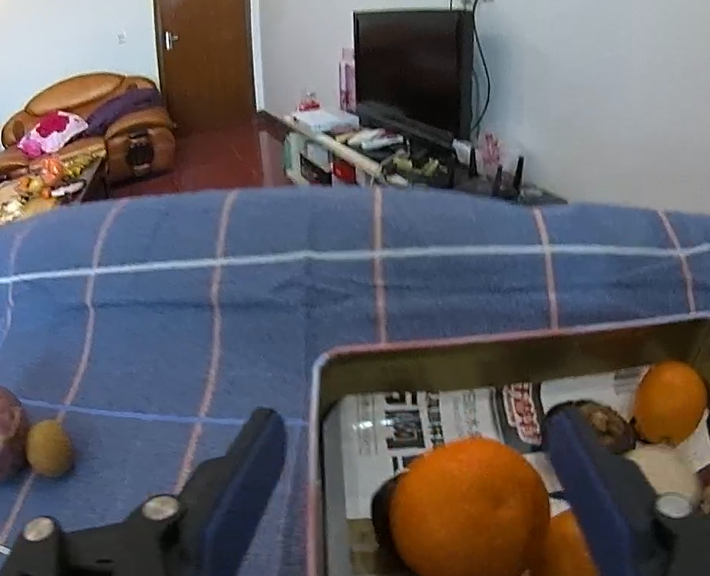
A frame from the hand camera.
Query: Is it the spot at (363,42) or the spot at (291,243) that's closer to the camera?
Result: The spot at (291,243) is the nearer one.
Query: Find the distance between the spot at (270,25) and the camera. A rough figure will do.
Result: Around 3.3 m.
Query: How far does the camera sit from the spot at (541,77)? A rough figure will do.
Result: 1.2 m or so.
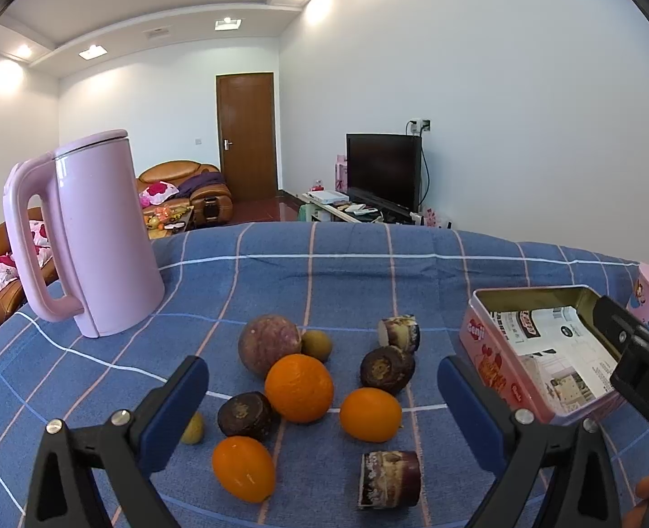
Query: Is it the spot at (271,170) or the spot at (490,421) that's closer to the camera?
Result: The spot at (490,421) is the nearer one.
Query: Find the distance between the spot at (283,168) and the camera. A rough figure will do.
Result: Around 4.1 m.
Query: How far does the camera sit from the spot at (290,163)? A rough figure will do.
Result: 3.8 m or so.
